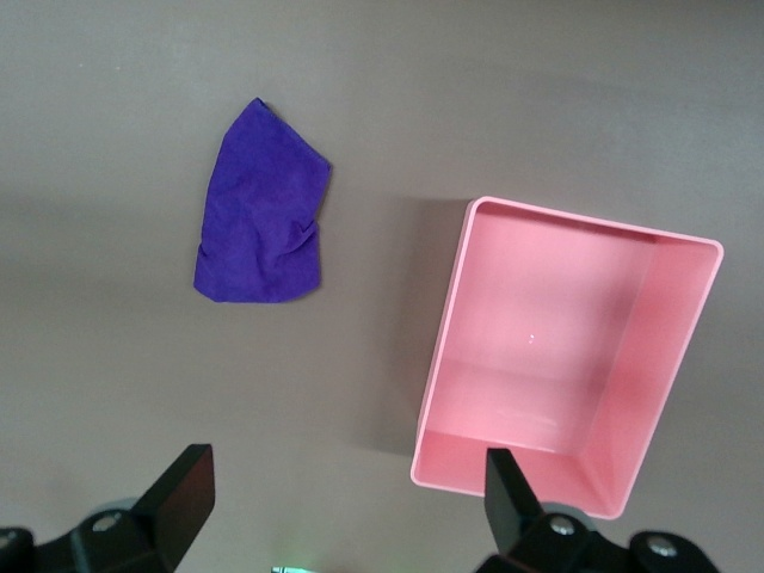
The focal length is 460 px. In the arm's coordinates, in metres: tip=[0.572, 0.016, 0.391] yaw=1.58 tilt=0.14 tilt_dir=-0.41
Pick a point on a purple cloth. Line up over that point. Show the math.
Purple cloth: pixel (263, 209)
Going straight down, the gripper lands at: (390, 258)
Error right in the picture ≈ -0.144 m
Error up in the picture ≈ 0.060 m
Picture right, in the arm's axes = (cos(yaw), sin(yaw)) = (cos(1.58), sin(1.58)) = (-0.009, 1.000)
Picture up, in the arm's axes = (-sin(yaw), cos(yaw)) = (-1.000, -0.009)
Move = error right · picture right + error up · picture up = -0.144 · (-0.009, 1.000) + 0.060 · (-1.000, -0.009) = (-0.059, -0.145) m
Goal = tip + move = (0.572, 0.016) + (-0.059, -0.145) = (0.513, -0.129) m
Length of the move = √((-0.059)² + (-0.145)²) = 0.157 m
Lined up before moving (within 0.02 m)? 0.157 ≥ 0.02, so no
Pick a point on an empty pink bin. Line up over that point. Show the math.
Empty pink bin: pixel (669, 346)
Going straight down, the gripper lands at: (390, 258)
Error right in the picture ≈ 0.292 m
Error up in the picture ≈ -0.081 m
Picture right, in the arm's axes = (cos(yaw), sin(yaw)) = (cos(1.58), sin(1.58)) = (-0.009, 1.000)
Picture up, in the arm's axes = (-sin(yaw), cos(yaw)) = (-1.000, -0.009)
Move = error right · picture right + error up · picture up = 0.292 · (-0.009, 1.000) + (-0.081) · (-1.000, -0.009) = (0.078, 0.293) m
Goal = tip + move = (0.572, 0.016) + (0.078, 0.293) = (0.650, 0.309) m
Length of the move = √(0.078² + 0.293²) = 0.303 m
Lined up before moving (within 0.02 m)? 0.303 ≥ 0.02, so no
